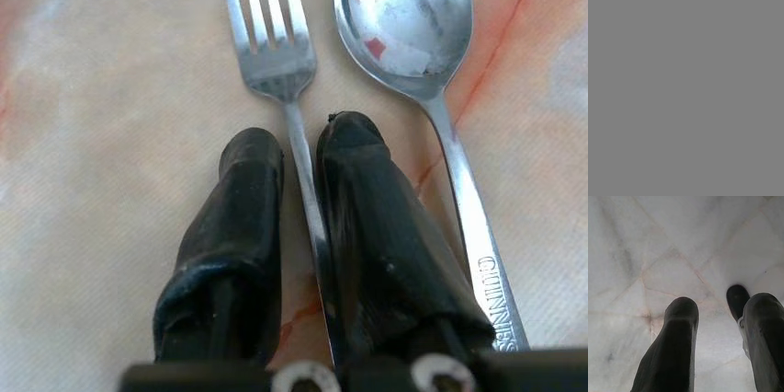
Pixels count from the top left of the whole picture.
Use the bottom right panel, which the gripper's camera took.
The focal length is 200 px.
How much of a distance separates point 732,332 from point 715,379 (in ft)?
0.558

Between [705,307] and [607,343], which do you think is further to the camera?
[607,343]

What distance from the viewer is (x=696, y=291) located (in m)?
0.609

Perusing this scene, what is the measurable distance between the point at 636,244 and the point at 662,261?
9.1 cm

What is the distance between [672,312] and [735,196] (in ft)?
1.816

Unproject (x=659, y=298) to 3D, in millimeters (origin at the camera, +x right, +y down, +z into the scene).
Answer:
(-79, 15, 634)

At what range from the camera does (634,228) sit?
2.016 ft

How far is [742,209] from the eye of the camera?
551mm

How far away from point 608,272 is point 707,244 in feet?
1.034

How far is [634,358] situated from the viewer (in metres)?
0.685

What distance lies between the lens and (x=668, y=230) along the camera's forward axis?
23.47 inches

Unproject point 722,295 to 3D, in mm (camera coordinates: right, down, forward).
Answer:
(107, 5, 597)

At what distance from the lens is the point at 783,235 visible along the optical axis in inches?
21.31

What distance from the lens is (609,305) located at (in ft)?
2.199

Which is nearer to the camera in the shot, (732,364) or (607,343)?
(732,364)

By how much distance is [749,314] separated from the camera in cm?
9.1

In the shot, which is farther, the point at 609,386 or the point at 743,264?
the point at 609,386
